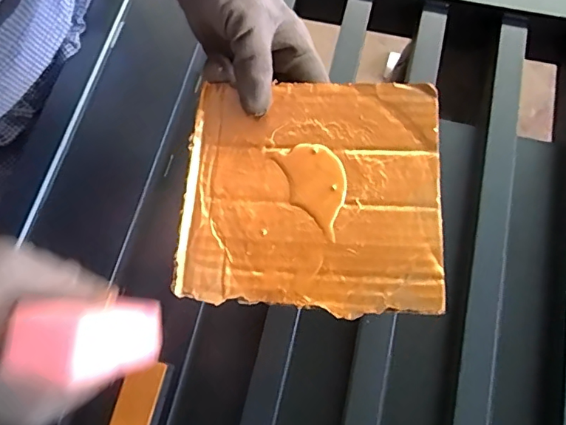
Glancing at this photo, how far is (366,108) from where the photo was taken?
0.327 metres

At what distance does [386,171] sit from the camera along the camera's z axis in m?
0.314

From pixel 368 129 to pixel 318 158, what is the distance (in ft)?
0.128

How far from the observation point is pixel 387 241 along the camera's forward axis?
30.1 cm

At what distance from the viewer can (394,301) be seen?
0.945 feet

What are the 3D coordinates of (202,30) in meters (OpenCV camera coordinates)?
(-0.058, -0.132, 0.351)

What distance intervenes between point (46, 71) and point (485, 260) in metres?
0.449

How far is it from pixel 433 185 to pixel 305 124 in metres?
0.092

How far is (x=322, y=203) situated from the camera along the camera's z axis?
311 mm

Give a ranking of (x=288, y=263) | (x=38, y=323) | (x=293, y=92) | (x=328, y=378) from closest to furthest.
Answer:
(x=38, y=323) → (x=288, y=263) → (x=293, y=92) → (x=328, y=378)

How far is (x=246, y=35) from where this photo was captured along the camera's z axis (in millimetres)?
308

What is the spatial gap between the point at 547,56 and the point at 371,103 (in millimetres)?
330

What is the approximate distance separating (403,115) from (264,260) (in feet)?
0.434

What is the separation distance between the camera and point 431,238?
11.73 inches

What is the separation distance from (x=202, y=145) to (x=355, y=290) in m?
0.140

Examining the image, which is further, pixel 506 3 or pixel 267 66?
pixel 506 3

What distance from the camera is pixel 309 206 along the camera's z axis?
31.1cm

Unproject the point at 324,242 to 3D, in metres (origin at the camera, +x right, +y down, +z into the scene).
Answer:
(0.026, 0.018, 0.303)

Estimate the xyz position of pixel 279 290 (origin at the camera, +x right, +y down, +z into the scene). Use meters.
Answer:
(-0.002, 0.047, 0.297)

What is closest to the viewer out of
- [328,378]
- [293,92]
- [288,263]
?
[288,263]

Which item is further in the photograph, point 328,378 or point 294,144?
point 328,378

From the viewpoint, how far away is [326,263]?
29.9 centimetres

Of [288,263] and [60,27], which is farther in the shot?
[60,27]
